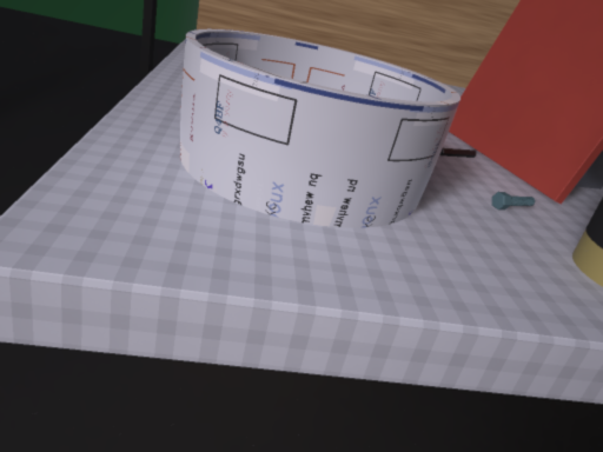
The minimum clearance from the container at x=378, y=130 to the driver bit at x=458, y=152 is 2.7 inches.
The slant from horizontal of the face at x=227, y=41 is 90°.
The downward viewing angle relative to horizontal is 27°.
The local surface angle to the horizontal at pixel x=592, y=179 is 90°.
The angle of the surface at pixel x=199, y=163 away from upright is 4°.
